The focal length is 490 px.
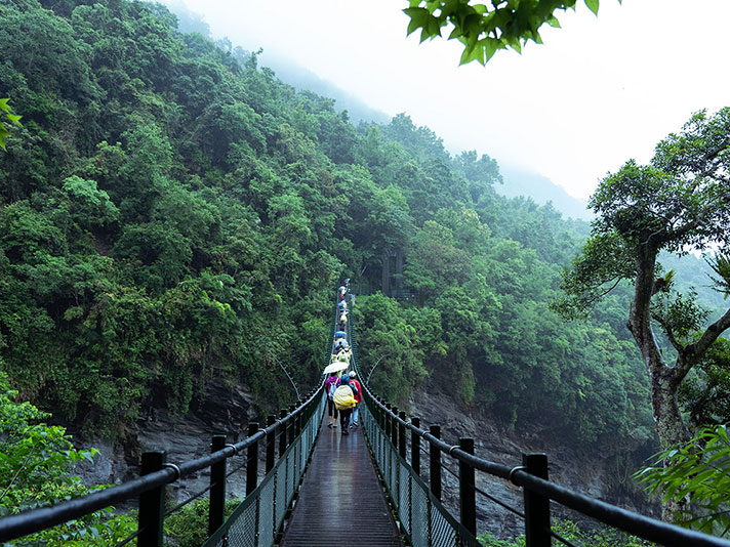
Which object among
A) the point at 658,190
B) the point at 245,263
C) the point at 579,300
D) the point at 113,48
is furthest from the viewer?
the point at 113,48

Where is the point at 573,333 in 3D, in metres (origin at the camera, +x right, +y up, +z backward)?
(11.69, -3.37, -27.89)

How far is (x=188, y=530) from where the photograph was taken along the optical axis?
8.84m

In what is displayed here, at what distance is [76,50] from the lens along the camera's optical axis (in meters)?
19.9

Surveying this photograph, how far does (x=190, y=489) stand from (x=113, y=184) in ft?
37.4

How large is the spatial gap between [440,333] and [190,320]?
1379 cm

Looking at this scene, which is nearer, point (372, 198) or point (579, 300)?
point (579, 300)

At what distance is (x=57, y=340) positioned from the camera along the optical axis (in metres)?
13.4

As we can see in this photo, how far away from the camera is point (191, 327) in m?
15.9

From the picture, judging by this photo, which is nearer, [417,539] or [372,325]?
[417,539]

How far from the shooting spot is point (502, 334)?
1081 inches

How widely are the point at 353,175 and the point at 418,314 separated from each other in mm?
13255

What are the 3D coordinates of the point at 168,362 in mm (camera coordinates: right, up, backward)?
(-6201, -2801, -15390)

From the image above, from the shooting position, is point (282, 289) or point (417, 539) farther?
point (282, 289)

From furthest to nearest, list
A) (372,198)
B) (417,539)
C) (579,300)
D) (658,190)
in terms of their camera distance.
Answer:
1. (372,198)
2. (579,300)
3. (658,190)
4. (417,539)

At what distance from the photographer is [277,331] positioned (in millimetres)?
19237

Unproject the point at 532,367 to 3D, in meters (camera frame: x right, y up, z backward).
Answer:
(9.20, -5.16, -27.28)

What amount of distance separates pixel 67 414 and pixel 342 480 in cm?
1038

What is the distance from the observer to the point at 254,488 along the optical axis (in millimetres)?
2964

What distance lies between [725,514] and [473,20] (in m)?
1.65

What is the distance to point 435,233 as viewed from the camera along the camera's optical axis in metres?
33.8

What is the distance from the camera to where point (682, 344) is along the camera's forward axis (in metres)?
9.47

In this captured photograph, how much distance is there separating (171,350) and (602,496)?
78.7 feet
